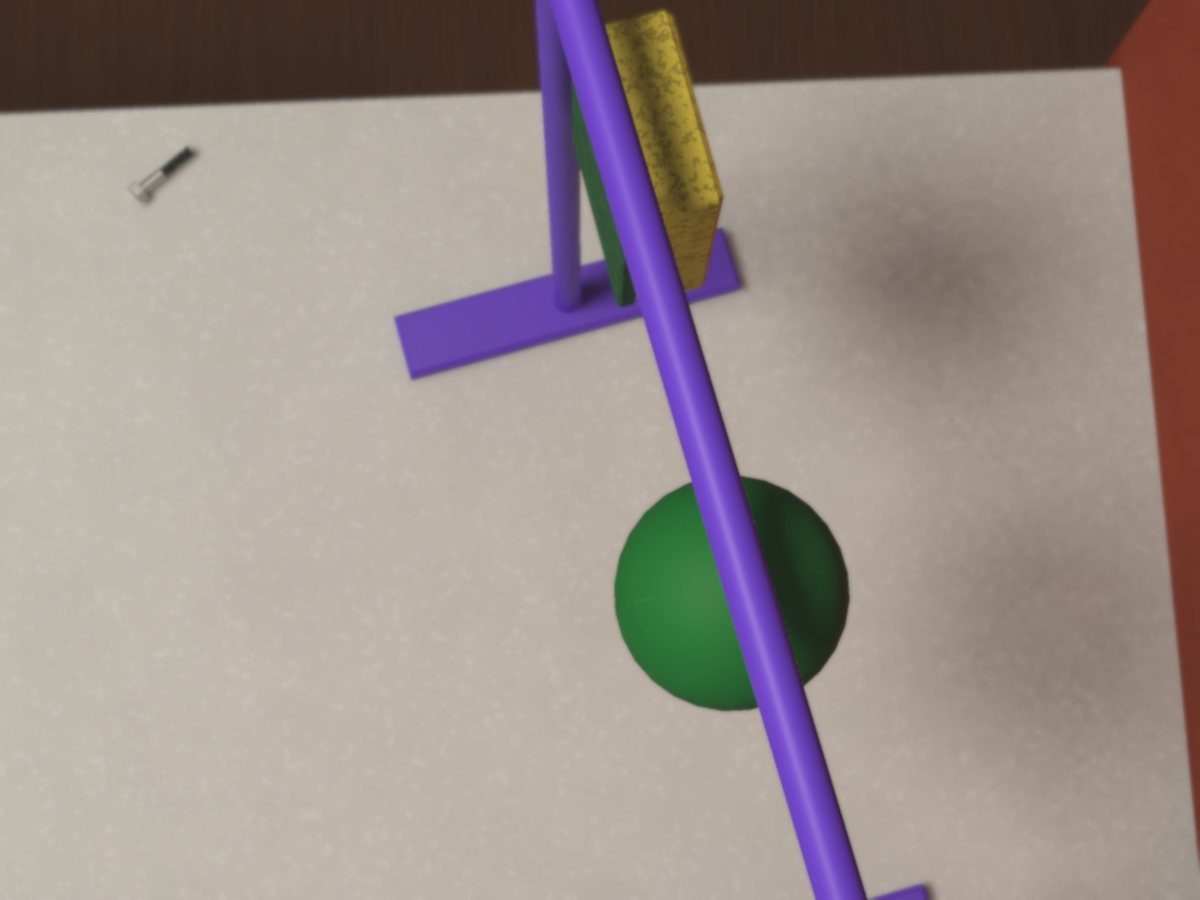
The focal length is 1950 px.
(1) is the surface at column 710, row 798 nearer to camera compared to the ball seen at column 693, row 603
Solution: no
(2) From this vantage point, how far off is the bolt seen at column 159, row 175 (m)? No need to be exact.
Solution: 0.92 meters
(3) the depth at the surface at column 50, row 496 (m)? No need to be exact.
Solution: 0.90 meters
